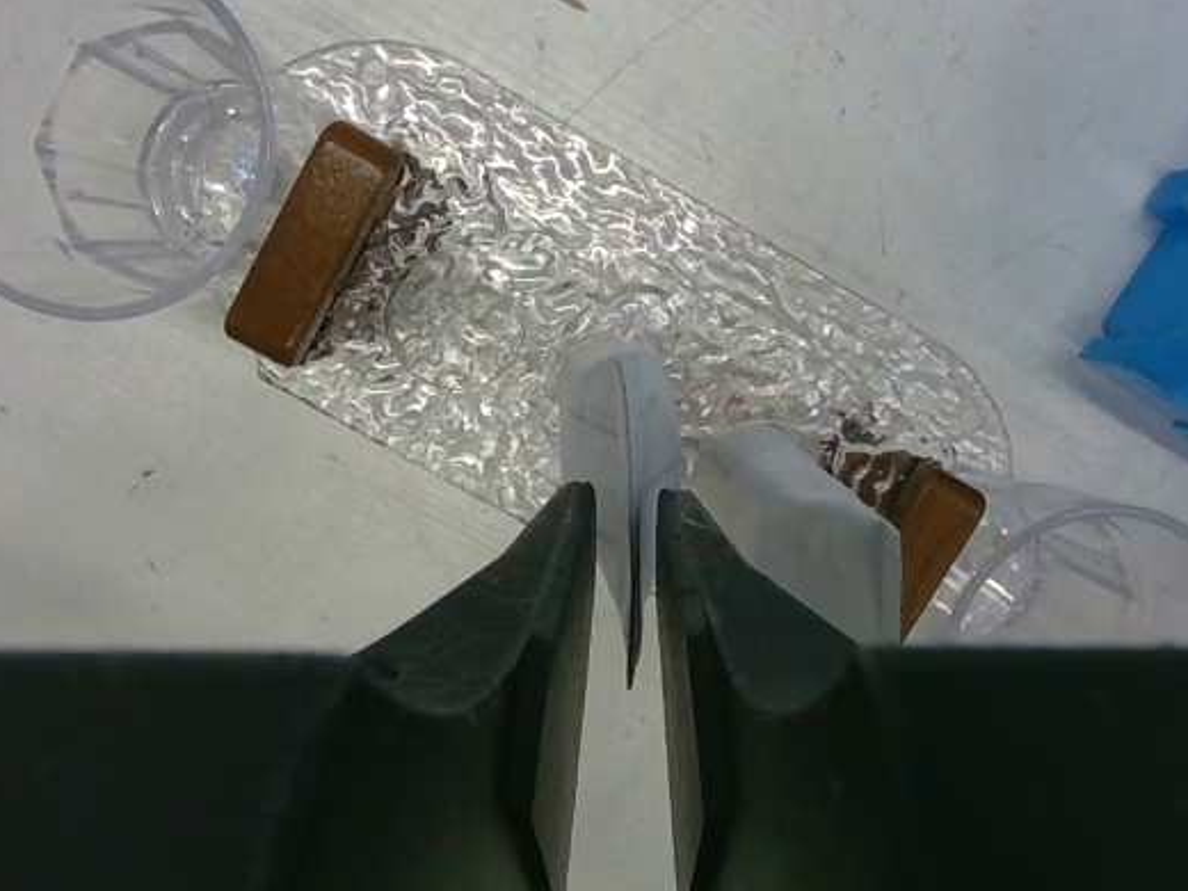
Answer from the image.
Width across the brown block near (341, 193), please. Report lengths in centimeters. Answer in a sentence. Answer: It measures about 2.0 cm.
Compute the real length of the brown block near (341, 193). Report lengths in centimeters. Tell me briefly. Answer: 5.8 cm or so.
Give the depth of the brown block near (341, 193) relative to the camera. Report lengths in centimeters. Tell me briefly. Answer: 21.2 cm or so.
